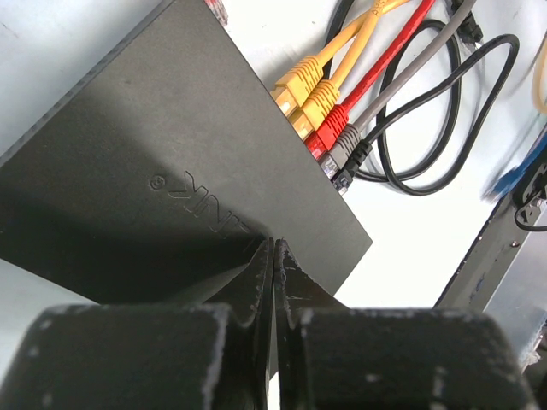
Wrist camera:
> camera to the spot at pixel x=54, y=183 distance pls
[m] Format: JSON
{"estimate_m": 0.096}
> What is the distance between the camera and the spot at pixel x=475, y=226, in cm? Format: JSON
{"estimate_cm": 34.1}
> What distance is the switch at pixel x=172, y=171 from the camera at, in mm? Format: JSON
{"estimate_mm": 116}
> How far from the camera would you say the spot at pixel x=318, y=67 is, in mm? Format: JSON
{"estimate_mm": 152}
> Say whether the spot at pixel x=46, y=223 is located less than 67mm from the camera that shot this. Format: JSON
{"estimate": false}
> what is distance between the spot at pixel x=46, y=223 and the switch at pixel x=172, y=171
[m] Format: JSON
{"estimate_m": 0.040}
